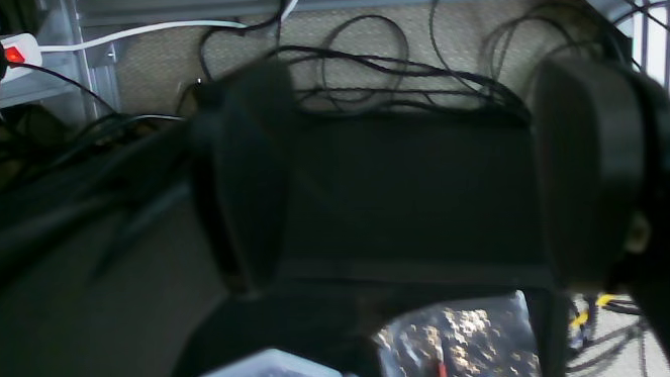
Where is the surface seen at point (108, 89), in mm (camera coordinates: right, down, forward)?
(-343, -157, 910)

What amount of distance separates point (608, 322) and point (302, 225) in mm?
658

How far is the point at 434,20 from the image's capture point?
75.9 cm

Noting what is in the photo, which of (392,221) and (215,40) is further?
(215,40)

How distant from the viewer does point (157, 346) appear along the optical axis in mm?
87

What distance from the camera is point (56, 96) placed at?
871mm

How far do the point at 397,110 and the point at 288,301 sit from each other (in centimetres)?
46.5

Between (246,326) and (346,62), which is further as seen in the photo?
(346,62)

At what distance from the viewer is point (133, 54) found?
2.998ft

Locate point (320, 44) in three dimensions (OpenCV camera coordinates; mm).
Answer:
(-19, -215, 817)

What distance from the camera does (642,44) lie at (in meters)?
0.651

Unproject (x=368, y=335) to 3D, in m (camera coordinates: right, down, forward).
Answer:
(0.025, 0.097, 0.382)

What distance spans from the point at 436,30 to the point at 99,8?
1.634 feet

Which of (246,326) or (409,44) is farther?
(409,44)

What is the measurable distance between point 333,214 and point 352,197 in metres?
0.034

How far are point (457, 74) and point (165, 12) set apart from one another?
0.434 m

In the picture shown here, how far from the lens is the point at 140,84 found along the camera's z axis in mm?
927

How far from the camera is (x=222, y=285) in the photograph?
102 millimetres

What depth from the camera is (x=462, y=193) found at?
43.1 cm

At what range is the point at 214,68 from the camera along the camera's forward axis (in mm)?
878

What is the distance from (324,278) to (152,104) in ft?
2.142
